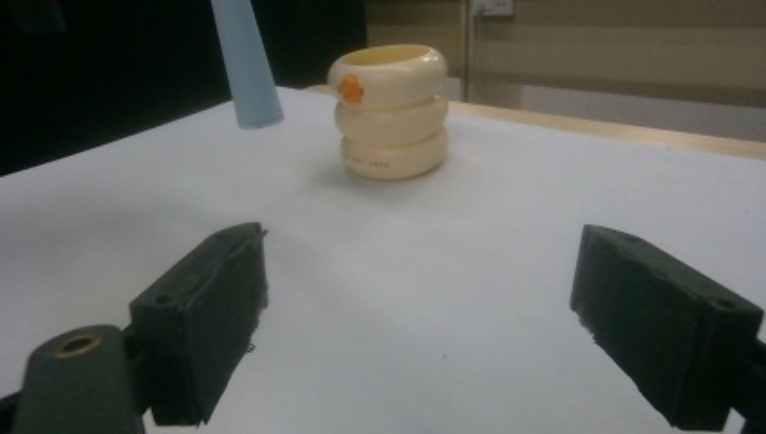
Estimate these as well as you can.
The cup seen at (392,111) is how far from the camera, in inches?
~12.4 inches
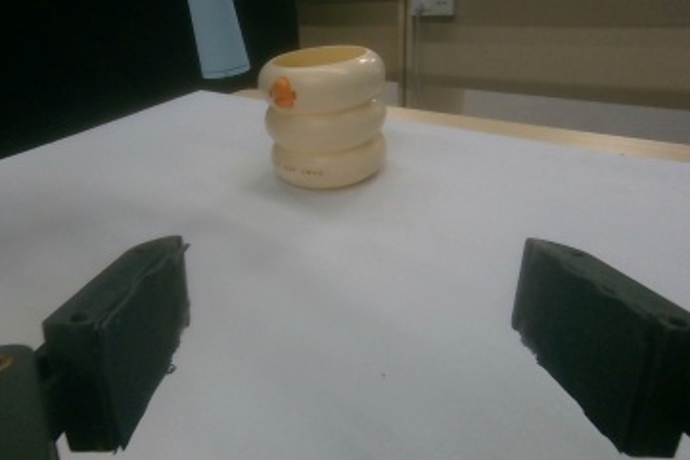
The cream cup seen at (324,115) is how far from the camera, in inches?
~12.4 inches
